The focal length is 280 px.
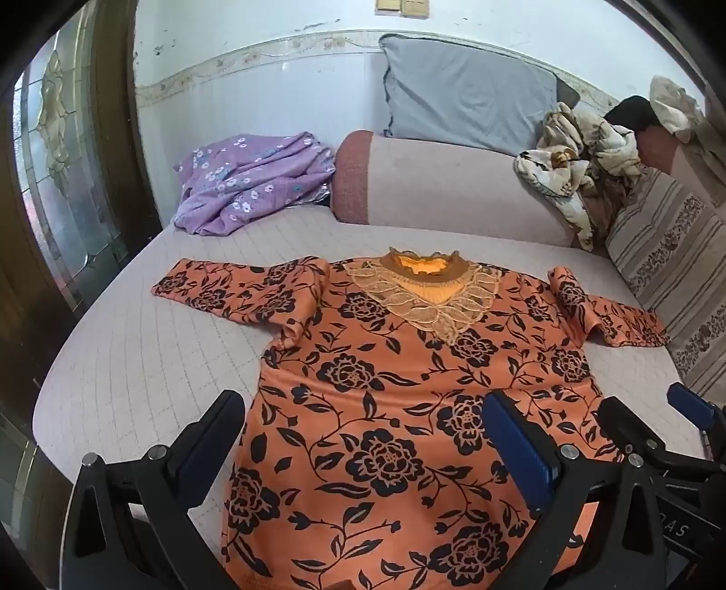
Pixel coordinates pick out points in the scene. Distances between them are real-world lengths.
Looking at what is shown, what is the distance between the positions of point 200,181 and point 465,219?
2.808ft

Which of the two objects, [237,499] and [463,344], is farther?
[463,344]

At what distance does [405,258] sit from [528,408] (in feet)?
1.222

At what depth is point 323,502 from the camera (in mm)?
238

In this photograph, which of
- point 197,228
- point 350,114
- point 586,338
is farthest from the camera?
point 350,114

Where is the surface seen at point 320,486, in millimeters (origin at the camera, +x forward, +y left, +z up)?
(252, 44, -189)

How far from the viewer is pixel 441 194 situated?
724 mm

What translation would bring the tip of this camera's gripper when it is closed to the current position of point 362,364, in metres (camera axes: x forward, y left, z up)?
(0.248, -0.001, -0.041)

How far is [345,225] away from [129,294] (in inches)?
22.99

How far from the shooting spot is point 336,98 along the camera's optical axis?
0.791 m

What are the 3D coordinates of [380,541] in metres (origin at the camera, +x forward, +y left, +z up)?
(0.207, -0.019, -0.232)

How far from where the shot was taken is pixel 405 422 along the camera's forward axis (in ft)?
1.018

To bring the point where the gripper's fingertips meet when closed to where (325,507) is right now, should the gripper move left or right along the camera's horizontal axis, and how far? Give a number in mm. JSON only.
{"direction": "left", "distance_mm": 38}

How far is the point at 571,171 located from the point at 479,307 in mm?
648

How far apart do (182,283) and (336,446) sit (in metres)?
0.482

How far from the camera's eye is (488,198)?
717 mm

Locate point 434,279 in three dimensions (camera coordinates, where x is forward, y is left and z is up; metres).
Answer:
(0.511, -0.135, 0.056)

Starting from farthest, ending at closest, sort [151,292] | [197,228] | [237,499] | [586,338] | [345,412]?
[197,228] → [151,292] → [586,338] → [345,412] → [237,499]

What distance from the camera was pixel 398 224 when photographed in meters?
0.764

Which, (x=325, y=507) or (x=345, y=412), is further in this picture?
(x=345, y=412)

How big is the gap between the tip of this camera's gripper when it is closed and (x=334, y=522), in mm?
205

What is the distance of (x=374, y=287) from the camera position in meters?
0.495

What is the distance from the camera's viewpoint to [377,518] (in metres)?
0.226

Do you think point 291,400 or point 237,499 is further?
point 291,400

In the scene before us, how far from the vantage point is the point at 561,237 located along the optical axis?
28.91 inches

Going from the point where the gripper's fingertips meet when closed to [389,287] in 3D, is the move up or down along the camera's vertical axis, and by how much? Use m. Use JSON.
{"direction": "up", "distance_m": 0.074}

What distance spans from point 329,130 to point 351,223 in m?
0.440
